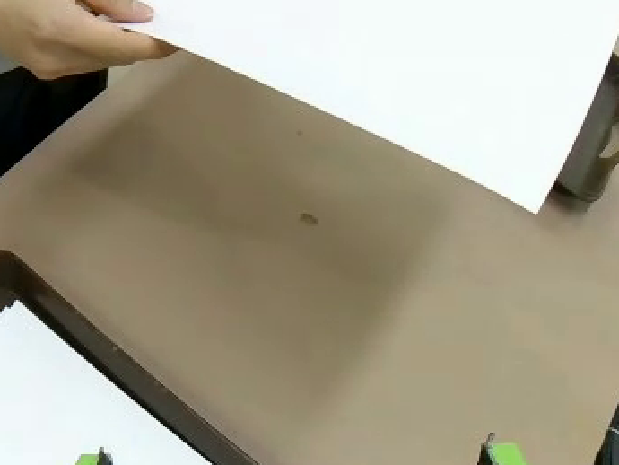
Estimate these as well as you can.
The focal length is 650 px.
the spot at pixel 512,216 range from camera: 0.66 m.
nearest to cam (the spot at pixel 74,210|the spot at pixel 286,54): The spot at pixel 286,54.
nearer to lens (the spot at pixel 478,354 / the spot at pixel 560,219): The spot at pixel 478,354.
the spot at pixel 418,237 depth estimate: 0.62 m.
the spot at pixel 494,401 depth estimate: 0.56 m.
